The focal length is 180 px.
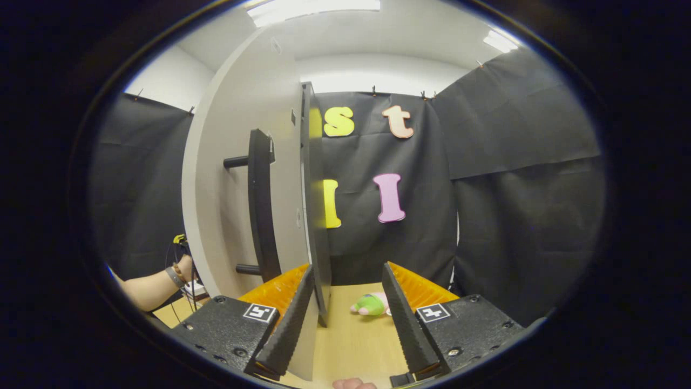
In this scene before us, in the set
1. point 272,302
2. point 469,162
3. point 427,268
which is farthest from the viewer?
point 427,268

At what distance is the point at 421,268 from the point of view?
0.930 m

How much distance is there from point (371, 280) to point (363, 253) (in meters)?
0.215

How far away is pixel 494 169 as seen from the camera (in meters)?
0.584

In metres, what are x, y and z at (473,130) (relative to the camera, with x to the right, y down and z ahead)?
(0.667, -0.405, 0.661)

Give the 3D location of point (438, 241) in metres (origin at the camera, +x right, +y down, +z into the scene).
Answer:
(0.555, 0.297, 0.918)

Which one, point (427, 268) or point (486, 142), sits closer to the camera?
point (486, 142)

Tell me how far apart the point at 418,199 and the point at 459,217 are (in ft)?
0.983

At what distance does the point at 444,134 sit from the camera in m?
0.910

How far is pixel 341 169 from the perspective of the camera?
97.5cm

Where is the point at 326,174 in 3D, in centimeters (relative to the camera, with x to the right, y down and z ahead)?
(-11.2, -15.4, 97.4)

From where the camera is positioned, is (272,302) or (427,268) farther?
(427,268)

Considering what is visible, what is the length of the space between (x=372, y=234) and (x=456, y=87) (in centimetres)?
113.7

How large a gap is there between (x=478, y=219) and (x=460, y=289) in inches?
21.64

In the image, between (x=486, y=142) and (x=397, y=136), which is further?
(x=397, y=136)

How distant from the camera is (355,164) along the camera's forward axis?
0.973 metres

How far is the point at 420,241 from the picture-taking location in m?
0.930

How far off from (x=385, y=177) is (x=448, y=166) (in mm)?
423

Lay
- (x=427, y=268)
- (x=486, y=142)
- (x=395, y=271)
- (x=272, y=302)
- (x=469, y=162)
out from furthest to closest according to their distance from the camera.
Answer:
(x=427, y=268) > (x=469, y=162) > (x=486, y=142) > (x=395, y=271) > (x=272, y=302)

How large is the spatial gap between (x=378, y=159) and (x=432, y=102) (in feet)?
2.166

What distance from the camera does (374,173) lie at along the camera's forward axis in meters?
0.963

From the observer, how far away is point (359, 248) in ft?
3.111

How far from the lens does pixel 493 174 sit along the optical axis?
23.79 inches
